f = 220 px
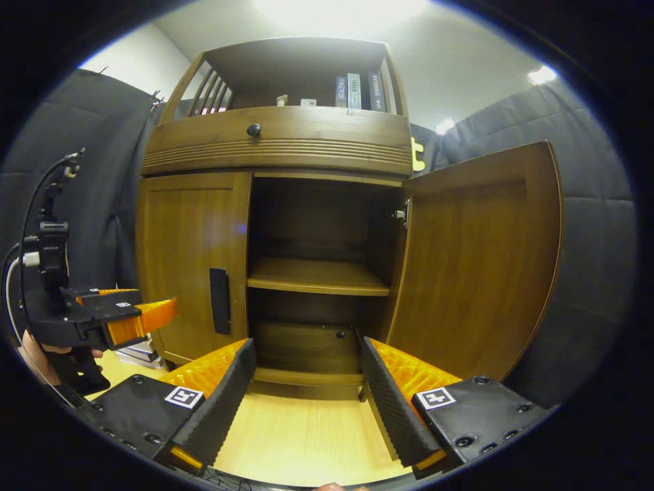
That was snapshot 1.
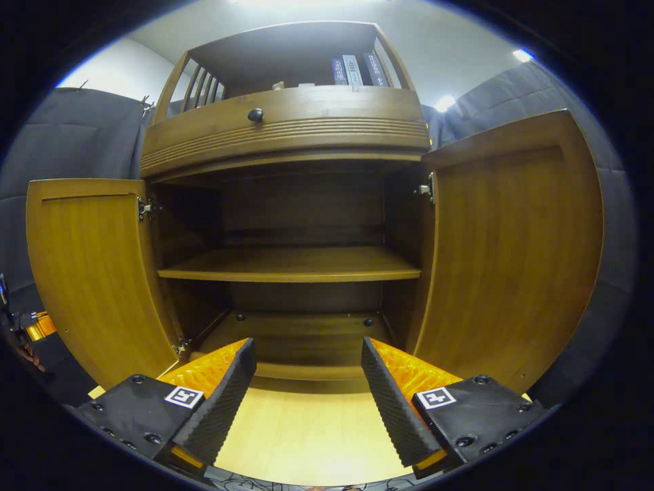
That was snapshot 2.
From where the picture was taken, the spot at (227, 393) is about 0.072 metres away.
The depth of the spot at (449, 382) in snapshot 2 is 0.070 metres.
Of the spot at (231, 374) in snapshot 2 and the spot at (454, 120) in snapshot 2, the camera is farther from the spot at (454, 120) in snapshot 2.
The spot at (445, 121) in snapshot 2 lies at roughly 0.878 metres from the camera.
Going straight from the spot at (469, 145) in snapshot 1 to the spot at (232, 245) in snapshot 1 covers 1.238 metres.
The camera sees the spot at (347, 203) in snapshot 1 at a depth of 0.660 metres.
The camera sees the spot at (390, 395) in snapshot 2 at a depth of 0.072 metres.
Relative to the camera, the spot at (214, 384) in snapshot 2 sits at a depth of 0.072 metres.
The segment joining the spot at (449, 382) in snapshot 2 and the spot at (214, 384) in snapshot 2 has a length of 0.111 metres.
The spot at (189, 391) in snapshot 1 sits 0.056 metres from the camera.
